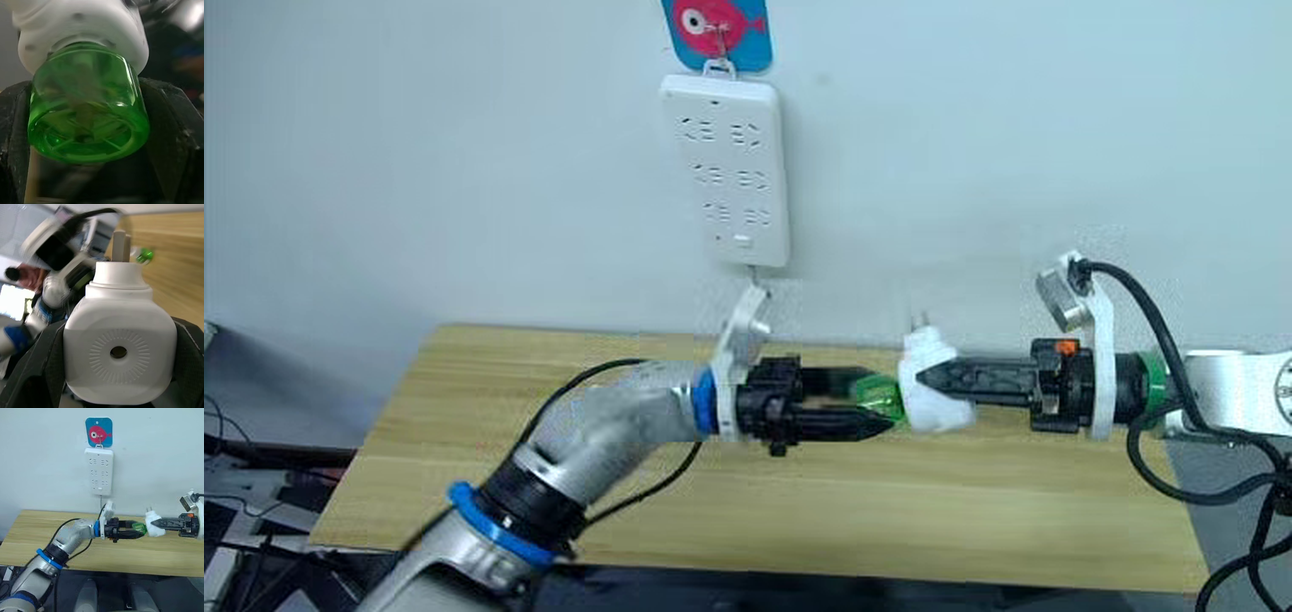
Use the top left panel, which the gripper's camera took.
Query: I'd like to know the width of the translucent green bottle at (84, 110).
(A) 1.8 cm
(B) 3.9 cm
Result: B
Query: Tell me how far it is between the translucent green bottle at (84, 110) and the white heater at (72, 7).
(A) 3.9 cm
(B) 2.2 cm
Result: A
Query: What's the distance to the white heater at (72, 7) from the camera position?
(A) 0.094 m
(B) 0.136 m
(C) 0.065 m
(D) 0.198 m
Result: A
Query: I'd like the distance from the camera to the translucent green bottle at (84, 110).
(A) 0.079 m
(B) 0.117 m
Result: A
